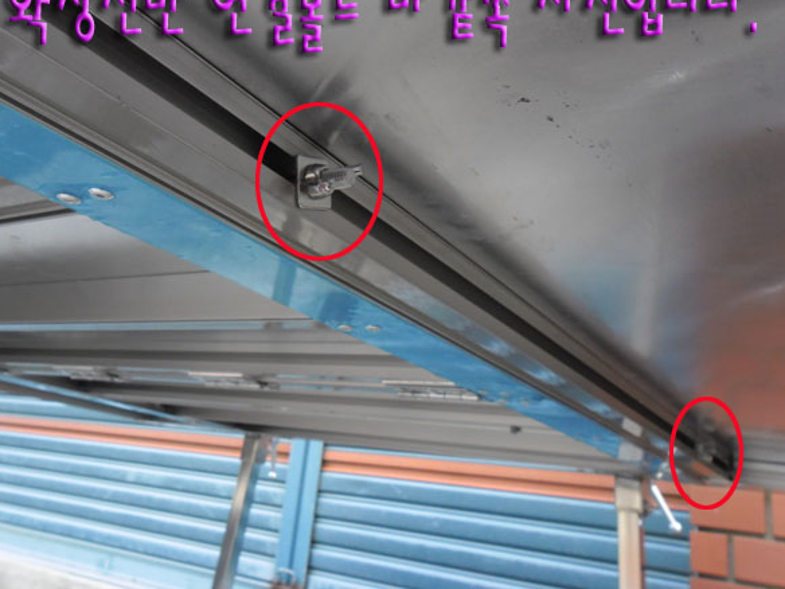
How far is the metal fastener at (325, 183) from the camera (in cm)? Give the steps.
Edges: (295, 173), (361, 173)
True size ≈ 2.7 cm
Size in pixels = 361 − 295 = 66 px
Focal length ≈ 700 px
Depth = focal length × true size / size in pixels = 700 × 2.7 / 66 = 28.6 cm
